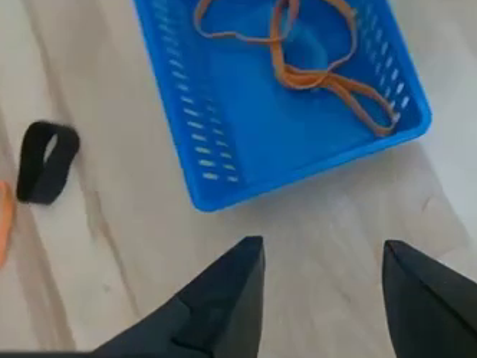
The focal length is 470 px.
[request] Would it be wrong to say the black strip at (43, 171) is in the left half of the picture?
[reply] no
[request] Is the black strip closer to the image's left edge than to its right edge?
[reply] yes
